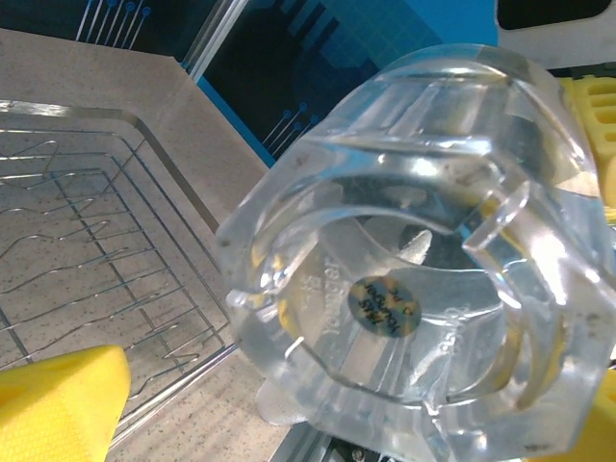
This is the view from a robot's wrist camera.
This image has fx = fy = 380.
<question>Is the dish rack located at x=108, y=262 beyond where the jaws end up after a 74 centimetres advance along their pointing direction?
A) No
B) Yes</question>
<answer>A)</answer>
<question>Where's the dish rack relative to the claw, left or right?
A) left
B) right</question>
<answer>A)</answer>
